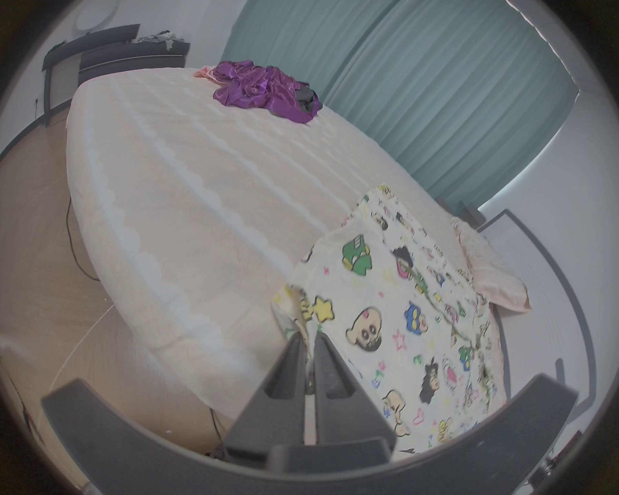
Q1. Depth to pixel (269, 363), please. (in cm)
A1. About 9.3cm.

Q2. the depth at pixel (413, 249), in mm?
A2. About 292mm.

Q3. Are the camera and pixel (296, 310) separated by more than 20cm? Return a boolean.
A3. False

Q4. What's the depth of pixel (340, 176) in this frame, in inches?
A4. About 12.0in.

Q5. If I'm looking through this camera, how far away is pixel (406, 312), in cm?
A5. About 18.1cm.

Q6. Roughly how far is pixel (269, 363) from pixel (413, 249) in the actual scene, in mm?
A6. About 311mm.

